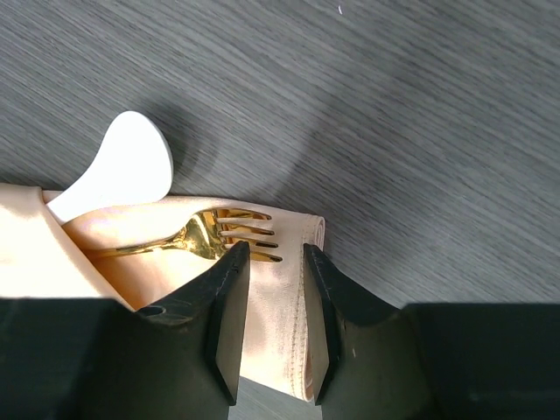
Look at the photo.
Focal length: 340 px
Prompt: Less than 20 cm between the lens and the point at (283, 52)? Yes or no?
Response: yes

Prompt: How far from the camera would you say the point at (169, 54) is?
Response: about 15.7 cm

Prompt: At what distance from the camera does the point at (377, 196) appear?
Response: about 15.0 cm

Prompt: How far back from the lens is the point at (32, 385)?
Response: about 3.0 cm

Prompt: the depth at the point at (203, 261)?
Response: about 18.2 cm

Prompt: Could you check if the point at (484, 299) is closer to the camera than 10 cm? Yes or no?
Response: no

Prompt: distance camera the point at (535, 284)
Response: about 14.2 cm

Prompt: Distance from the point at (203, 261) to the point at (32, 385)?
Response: about 15.5 cm

